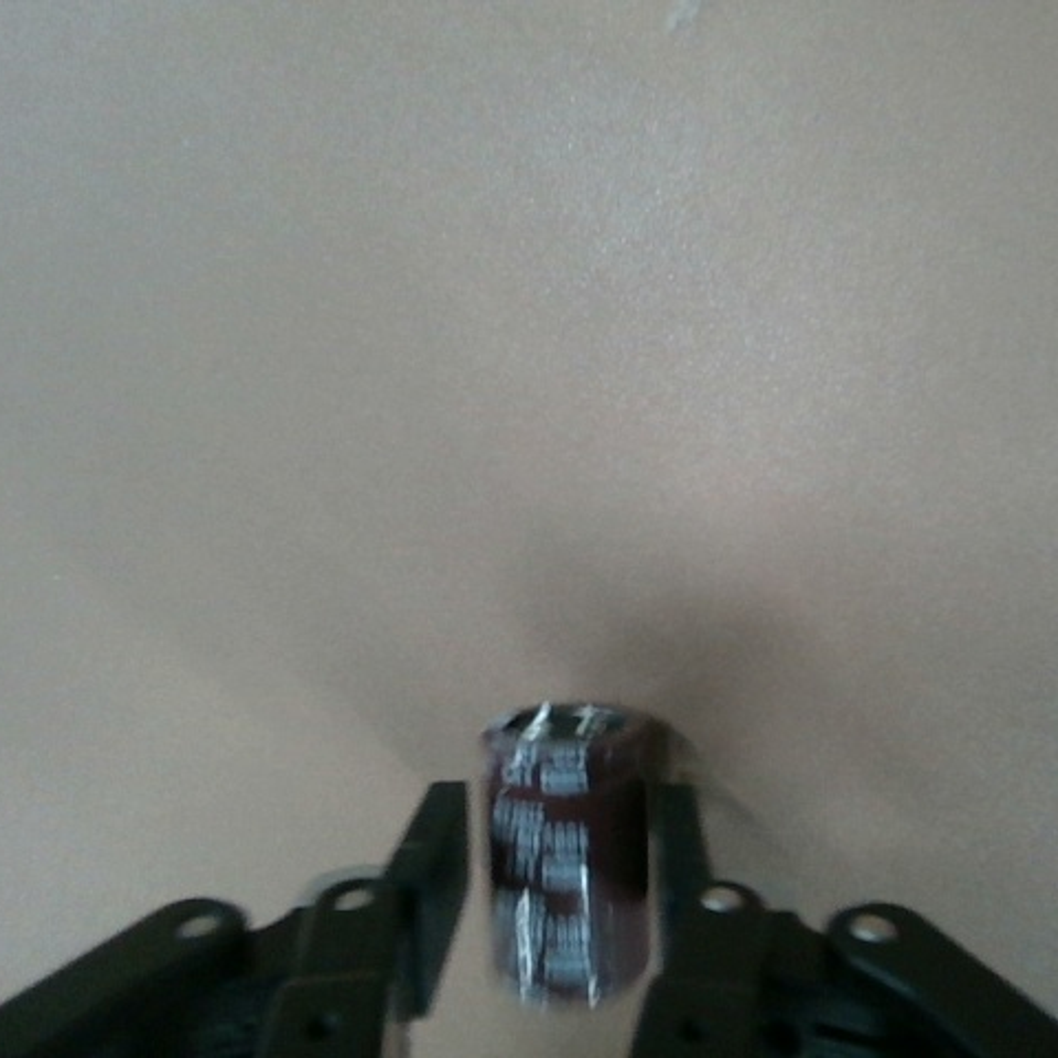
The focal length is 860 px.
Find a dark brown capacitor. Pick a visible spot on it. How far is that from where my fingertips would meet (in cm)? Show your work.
Where the fingertips would meet: pixel (557, 861), depth: about 16.4 cm
Dark brown capacitor: pixel (571, 765), depth: about 13.7 cm
Ahead = object depth - fingertip depth = 13.7 - 16.4 = -2.7 cm
Right of the fingertips: about 0.4 cm
Down from the fingertips: about -2.6 cm
Distance = sqrt(ahead^2 + right^2 + down^2) = sqrt((-2.7)^2 + 0.4^2 + (-2.6)^2) = 3.8 cm
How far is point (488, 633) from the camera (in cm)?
17.6
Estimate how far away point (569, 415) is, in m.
0.169
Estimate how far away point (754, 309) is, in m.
0.158
